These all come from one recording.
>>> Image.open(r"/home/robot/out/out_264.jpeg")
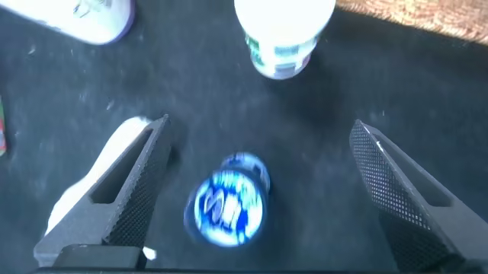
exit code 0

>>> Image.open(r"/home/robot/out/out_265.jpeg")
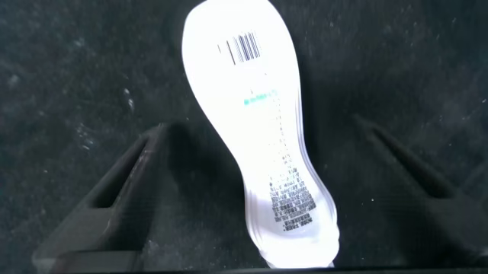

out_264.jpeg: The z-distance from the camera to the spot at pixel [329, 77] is 209 millimetres.
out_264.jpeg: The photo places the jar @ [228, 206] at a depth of 147 millimetres.
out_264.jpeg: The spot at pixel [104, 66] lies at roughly 238 millimetres from the camera.
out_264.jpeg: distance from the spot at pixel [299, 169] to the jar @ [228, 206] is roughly 92 millimetres
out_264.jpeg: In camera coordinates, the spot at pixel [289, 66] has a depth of 173 millimetres.
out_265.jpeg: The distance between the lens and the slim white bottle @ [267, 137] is 110 millimetres.
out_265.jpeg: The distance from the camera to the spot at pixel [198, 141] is 129 millimetres.
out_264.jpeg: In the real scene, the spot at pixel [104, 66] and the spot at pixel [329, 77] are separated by 210 millimetres, point to point.
